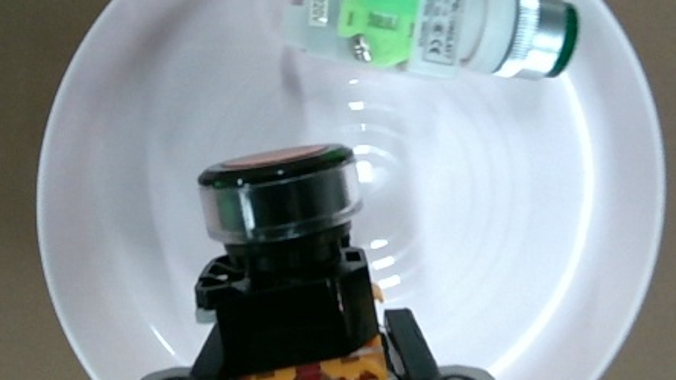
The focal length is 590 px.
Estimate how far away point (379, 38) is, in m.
0.156
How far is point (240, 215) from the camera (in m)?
0.121
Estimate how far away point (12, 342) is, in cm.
17.9
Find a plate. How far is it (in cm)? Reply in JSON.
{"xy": [508, 223], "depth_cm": 19.6}
